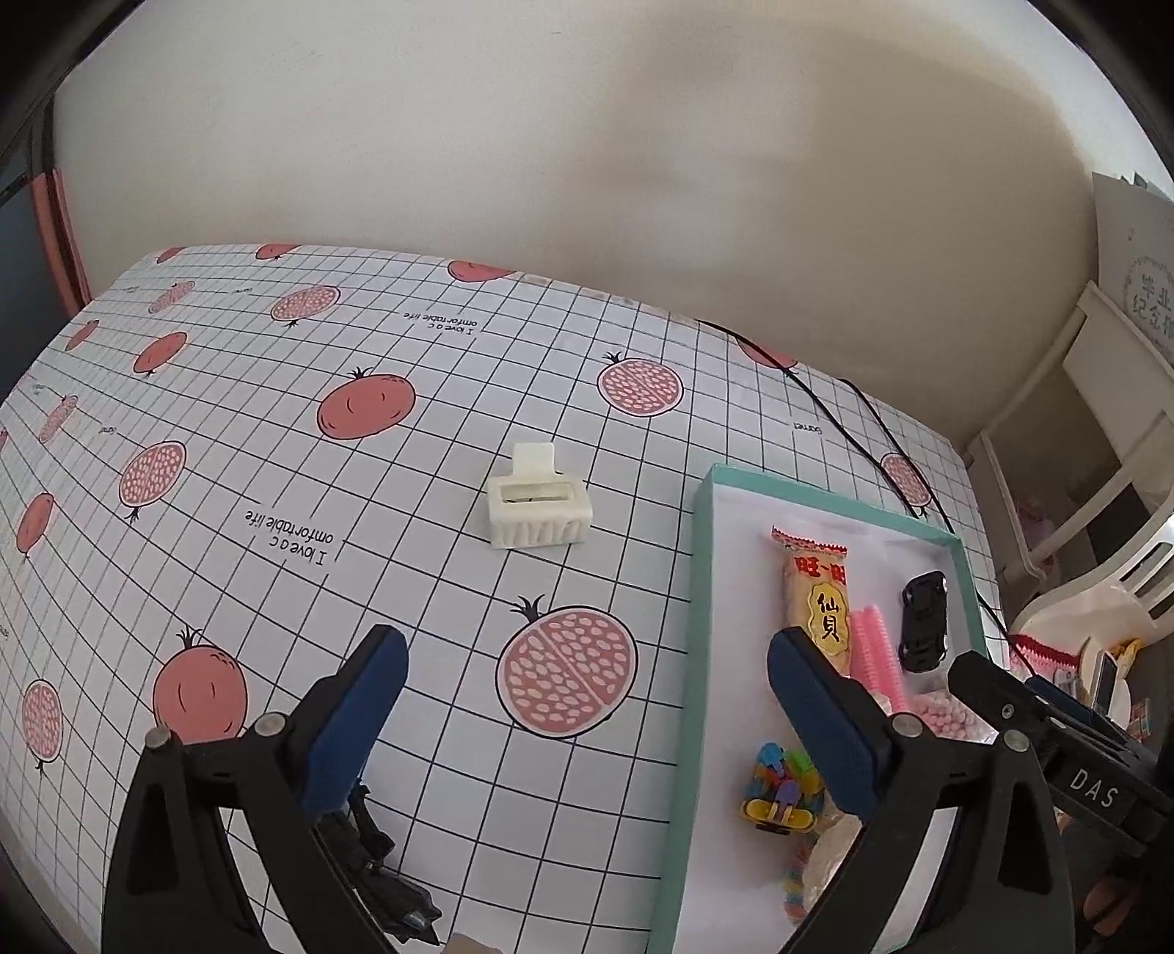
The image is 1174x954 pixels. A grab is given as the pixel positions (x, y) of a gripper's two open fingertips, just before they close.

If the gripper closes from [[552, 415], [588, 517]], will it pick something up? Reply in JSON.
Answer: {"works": false, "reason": "finger_hits_object"}

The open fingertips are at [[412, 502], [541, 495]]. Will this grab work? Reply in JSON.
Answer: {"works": false, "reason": "finger_hits_object"}

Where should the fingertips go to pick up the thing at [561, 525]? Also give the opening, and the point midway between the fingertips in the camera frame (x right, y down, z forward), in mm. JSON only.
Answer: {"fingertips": [[467, 511], [597, 502]], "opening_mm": 72, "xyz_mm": [-28, 0, 244]}

